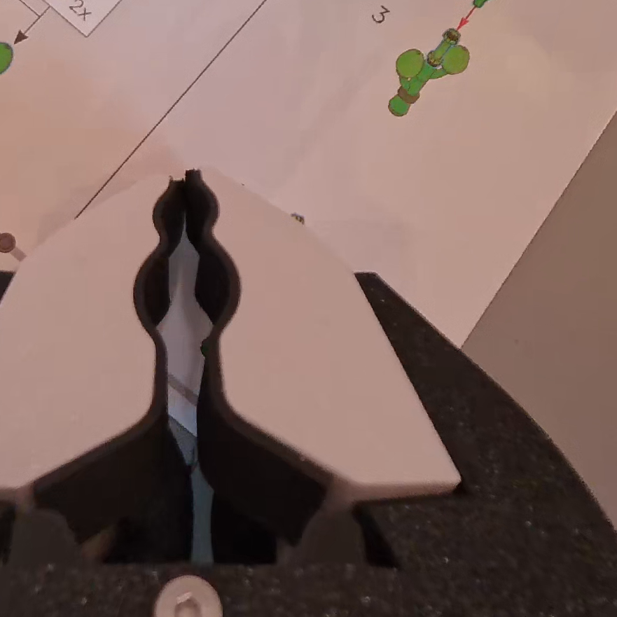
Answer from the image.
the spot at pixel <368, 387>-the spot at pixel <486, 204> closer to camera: the spot at pixel <368, 387>
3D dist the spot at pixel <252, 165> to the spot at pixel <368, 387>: 3 in
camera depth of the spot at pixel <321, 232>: 6 in
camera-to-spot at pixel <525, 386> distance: 6 in
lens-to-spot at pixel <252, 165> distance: 6 in
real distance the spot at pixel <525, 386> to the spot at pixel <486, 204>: 2 in
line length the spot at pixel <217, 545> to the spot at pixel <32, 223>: 4 in
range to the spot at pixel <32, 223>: 5 in
